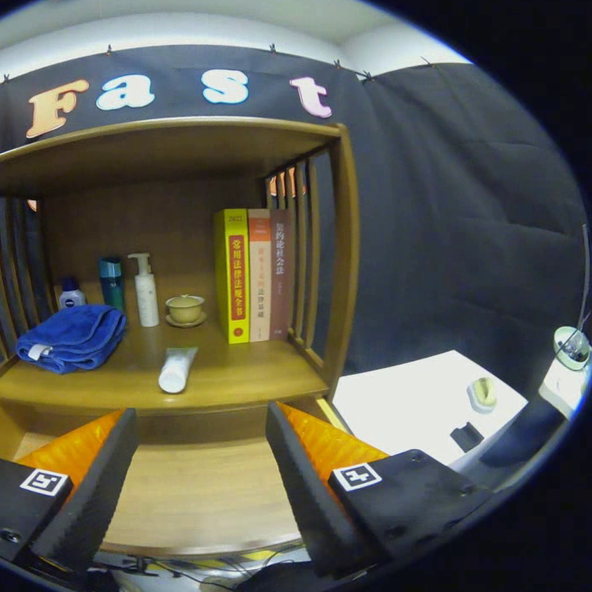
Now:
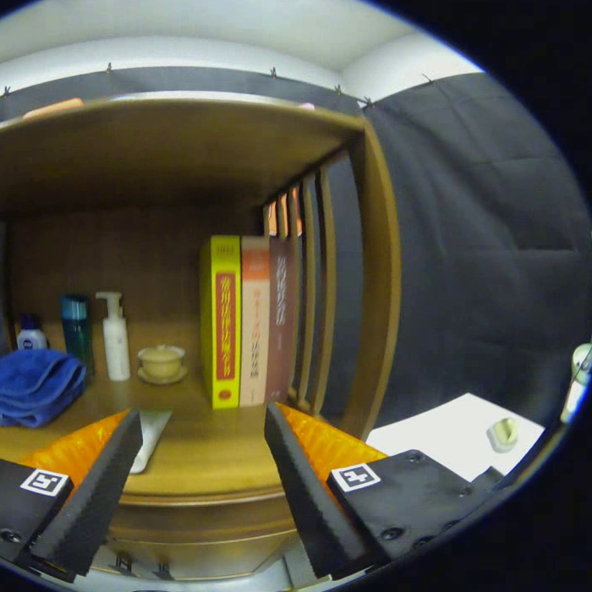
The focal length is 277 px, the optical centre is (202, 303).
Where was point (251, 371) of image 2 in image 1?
[258, 312]
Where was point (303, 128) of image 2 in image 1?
[290, 135]
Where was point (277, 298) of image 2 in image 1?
[277, 255]
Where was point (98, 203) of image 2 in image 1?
[124, 180]
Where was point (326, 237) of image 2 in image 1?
[312, 210]
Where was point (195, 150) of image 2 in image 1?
[209, 146]
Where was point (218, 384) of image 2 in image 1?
[233, 323]
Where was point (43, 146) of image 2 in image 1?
[88, 148]
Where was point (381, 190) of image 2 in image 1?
[349, 182]
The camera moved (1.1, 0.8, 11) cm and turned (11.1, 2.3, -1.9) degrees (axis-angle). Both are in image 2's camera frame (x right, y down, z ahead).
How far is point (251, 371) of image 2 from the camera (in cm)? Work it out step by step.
Same point in image 1: (258, 312)
Lens distortion: too large to triangulate
Depth by eye ≈ 37.9 cm
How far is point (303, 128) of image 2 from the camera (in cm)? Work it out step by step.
Same point in image 1: (290, 135)
Lens distortion: too large to triangulate
Depth by eye ≈ 18.9 cm
